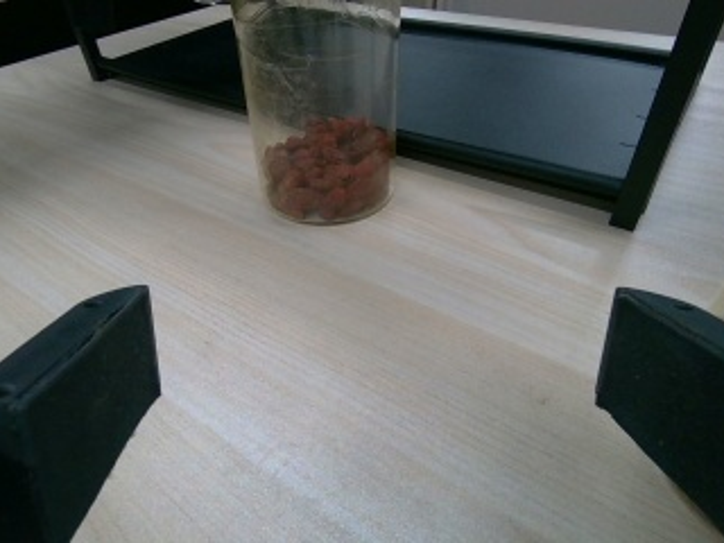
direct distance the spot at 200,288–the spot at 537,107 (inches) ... 8.7
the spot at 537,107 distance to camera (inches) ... 11.6
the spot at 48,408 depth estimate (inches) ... 2.3
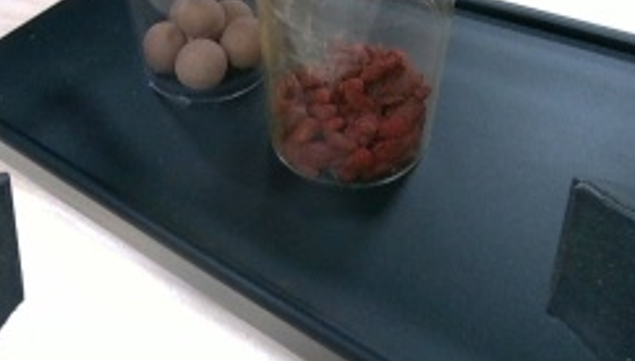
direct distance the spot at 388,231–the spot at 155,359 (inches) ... 3.6
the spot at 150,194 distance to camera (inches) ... 8.7
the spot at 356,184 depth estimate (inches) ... 8.8
